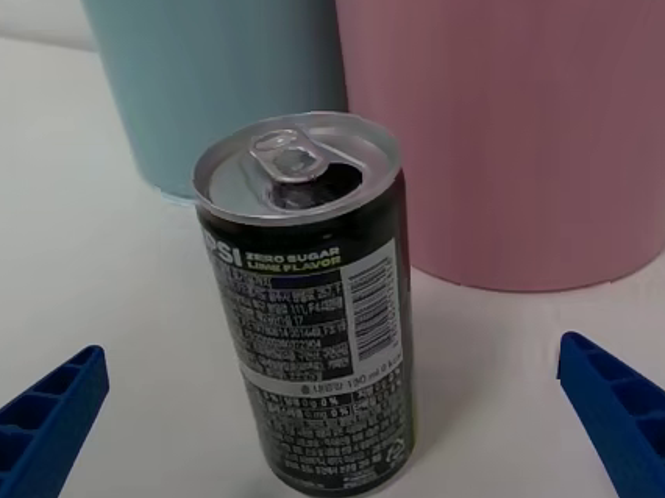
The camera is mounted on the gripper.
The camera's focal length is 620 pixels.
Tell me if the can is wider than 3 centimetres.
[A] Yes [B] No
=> [A] Yes
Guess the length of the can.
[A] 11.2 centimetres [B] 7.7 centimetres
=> [A] 11.2 centimetres
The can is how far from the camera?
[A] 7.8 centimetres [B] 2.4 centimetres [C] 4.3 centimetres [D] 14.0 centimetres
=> [D] 14.0 centimetres
